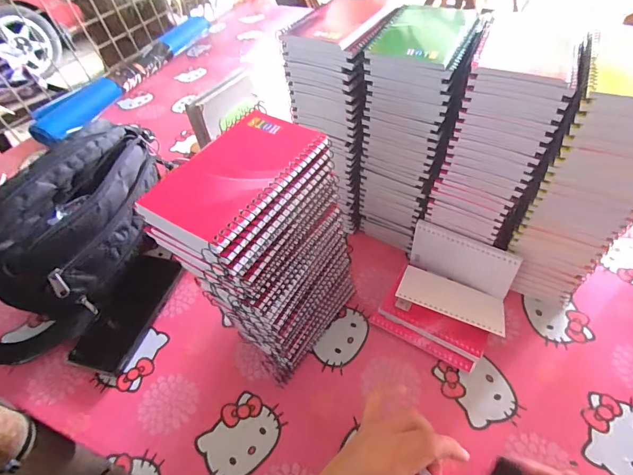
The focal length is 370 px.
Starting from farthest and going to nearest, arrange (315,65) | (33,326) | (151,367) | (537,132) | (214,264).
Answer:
(33,326) → (151,367) → (315,65) → (537,132) → (214,264)

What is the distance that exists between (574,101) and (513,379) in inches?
11.93

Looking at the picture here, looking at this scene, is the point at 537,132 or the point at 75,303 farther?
the point at 75,303

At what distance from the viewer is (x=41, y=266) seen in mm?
447

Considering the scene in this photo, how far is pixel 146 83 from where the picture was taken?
956 millimetres

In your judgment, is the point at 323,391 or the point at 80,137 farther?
the point at 80,137

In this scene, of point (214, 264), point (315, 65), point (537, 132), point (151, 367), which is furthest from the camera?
point (151, 367)

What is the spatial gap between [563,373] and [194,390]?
0.430m

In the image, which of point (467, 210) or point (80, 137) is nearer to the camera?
point (467, 210)

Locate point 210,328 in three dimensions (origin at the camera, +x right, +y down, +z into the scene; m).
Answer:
(-0.134, 0.118, 0.503)

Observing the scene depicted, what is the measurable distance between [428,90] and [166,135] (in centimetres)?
61.6

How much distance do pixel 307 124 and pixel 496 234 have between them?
0.886 feet

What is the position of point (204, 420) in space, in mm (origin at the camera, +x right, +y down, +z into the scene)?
(-122, 202, 434)

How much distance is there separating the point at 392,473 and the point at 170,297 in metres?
0.372

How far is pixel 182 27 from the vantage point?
1.071 meters

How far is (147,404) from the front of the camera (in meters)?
0.454

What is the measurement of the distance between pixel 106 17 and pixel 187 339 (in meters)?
0.911

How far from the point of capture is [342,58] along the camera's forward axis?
0.377m

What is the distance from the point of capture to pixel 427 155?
0.407 metres

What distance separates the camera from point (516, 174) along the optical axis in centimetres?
36.7

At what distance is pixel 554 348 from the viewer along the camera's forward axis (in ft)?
1.404

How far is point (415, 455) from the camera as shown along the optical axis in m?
0.282

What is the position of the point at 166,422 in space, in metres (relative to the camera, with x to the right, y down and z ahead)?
(-0.164, 0.206, 0.440)
